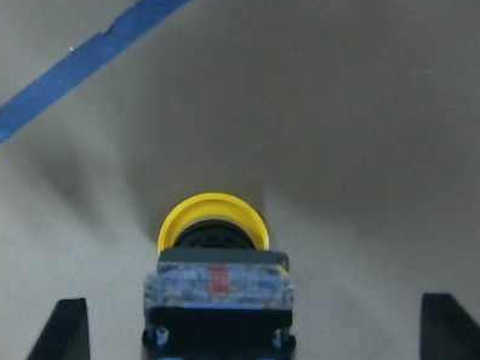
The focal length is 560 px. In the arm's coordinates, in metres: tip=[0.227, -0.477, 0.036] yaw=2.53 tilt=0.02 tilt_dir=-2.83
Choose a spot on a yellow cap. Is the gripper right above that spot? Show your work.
Yellow cap: pixel (210, 205)
Going straight down, the gripper lands at: (250, 309)
Offset right in the image: about -0.010 m
Offset up in the image: about 0.020 m
Image right, in the arm's axes = (cos(yaw), sin(yaw)) = (cos(2.53), sin(2.53)) = (-0.819, 0.574)
Image up, in the arm's axes = (-sin(yaw), cos(yaw)) = (-0.574, -0.819)
Move = offset right * image right + offset up * image up = -0.010 * (-0.819, 0.574) + 0.020 * (-0.574, -0.819) = (-0.003, -0.022) m
Target = tip + move = (0.227, -0.477) + (-0.003, -0.022) = (0.224, -0.499) m
Length of the move = sqrt((-0.003)^2 + (-0.022)^2) = 0.022 m
Lined up (within 0.02 m)? 0.022 >= 0.02, so no
